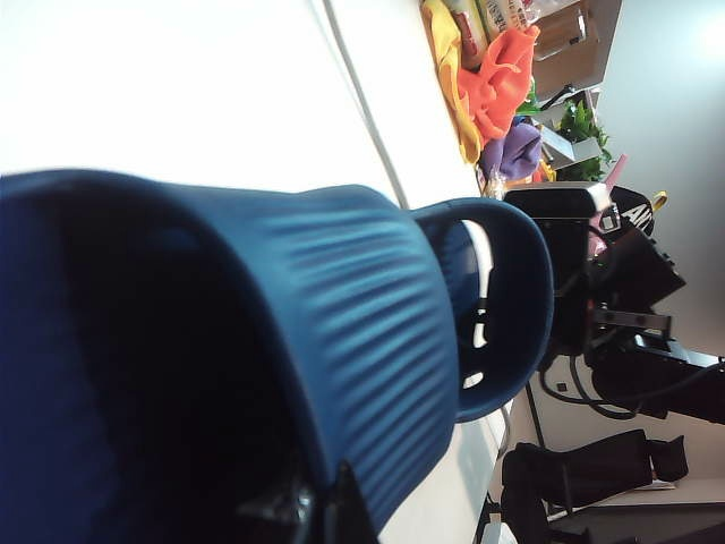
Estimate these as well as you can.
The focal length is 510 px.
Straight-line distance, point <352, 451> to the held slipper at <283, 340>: 25 millimetres.
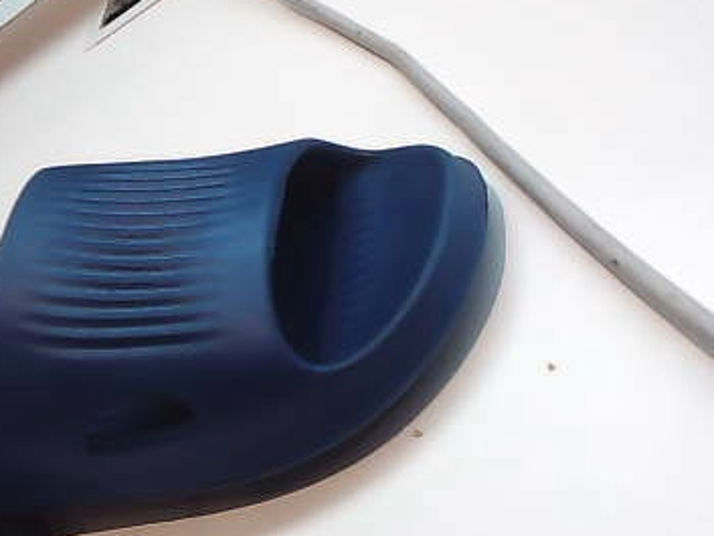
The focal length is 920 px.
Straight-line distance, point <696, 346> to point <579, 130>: 93 millimetres.
